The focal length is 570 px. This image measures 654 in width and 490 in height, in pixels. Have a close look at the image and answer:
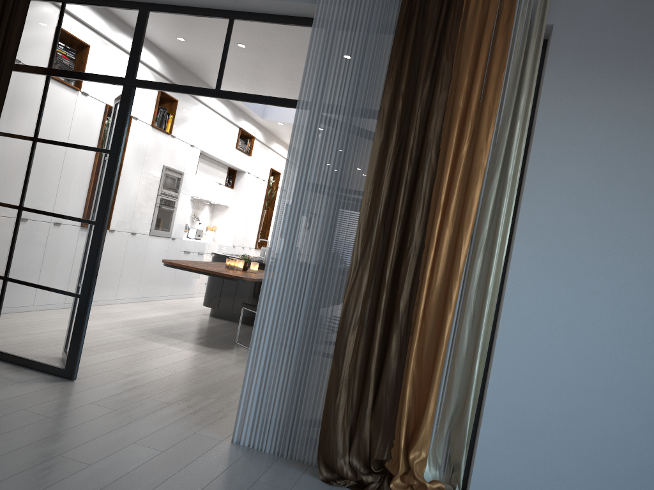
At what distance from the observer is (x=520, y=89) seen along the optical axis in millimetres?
3138

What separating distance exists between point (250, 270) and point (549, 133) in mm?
4470

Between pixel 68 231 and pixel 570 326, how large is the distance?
3.33 meters

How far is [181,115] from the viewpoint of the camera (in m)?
8.15

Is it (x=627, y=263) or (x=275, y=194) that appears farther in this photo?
(x=275, y=194)

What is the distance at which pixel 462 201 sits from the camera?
10.3 ft

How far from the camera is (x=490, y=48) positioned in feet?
10.4

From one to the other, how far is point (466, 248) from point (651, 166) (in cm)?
106

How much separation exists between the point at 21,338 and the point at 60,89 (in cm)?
182

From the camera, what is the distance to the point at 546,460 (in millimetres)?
3004

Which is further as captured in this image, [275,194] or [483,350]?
[275,194]

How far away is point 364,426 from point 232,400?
1.44 metres

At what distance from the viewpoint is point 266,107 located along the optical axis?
409 inches

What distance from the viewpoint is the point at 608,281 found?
3004 millimetres

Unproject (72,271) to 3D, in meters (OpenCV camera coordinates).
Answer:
(-1.79, 0.29, 3.99)

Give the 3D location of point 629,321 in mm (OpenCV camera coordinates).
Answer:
(1584, 477, 2966)

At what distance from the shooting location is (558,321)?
9.98ft

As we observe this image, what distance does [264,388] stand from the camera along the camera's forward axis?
3.34 metres

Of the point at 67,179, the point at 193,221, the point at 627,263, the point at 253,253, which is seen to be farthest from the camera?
the point at 253,253

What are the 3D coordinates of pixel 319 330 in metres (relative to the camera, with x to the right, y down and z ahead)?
(-0.05, 0.58, 3.29)

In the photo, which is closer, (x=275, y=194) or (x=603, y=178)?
(x=603, y=178)

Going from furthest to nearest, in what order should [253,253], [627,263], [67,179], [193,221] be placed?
1. [253,253]
2. [193,221]
3. [67,179]
4. [627,263]

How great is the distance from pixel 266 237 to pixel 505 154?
9791 mm
